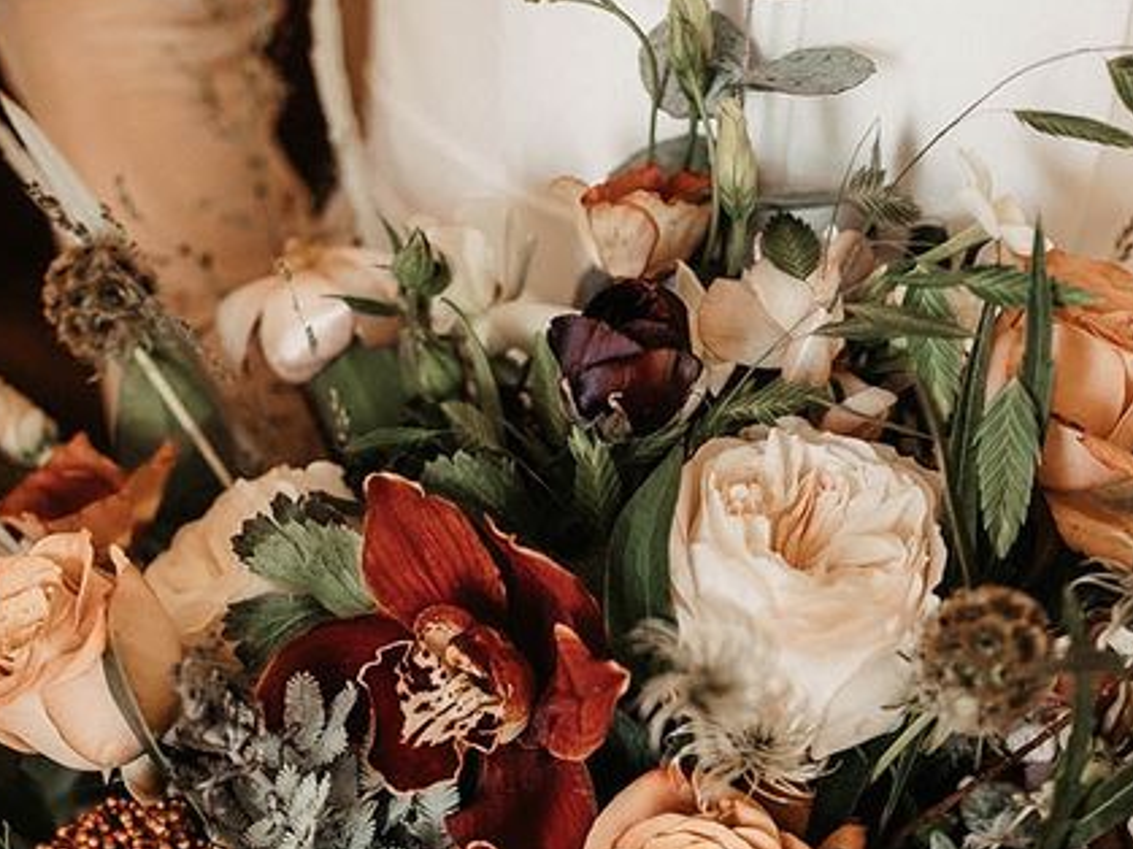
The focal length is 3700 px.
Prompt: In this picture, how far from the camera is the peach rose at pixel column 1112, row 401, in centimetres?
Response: 94.4 centimetres

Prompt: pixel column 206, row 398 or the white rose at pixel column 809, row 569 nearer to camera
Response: The white rose at pixel column 809, row 569

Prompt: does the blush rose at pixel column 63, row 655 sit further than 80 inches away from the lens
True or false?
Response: False

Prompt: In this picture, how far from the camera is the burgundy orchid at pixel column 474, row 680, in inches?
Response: 35.3 inches

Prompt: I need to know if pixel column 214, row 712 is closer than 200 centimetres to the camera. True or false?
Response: True

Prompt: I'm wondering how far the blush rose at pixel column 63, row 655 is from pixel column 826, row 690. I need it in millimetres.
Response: 195 millimetres

